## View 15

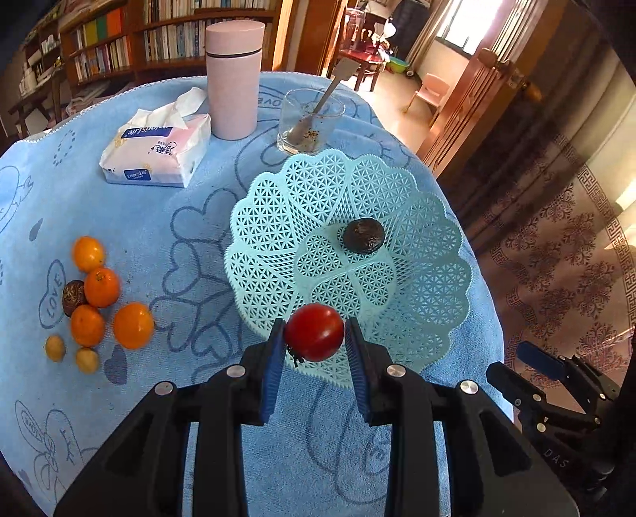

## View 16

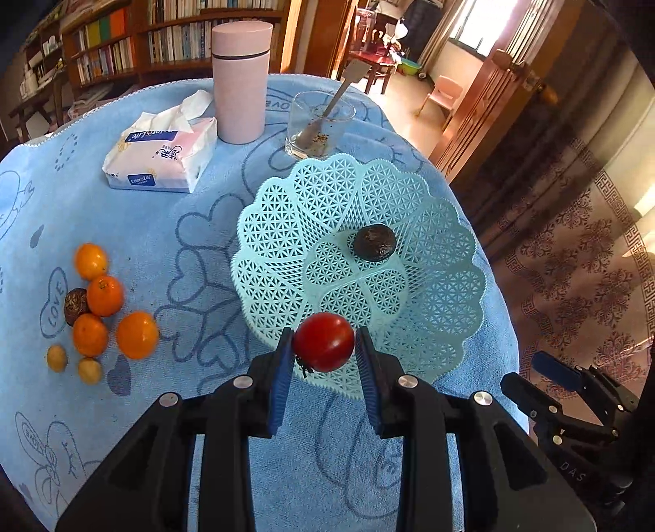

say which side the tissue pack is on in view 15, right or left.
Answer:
left
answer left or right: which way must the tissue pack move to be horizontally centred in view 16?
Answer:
right
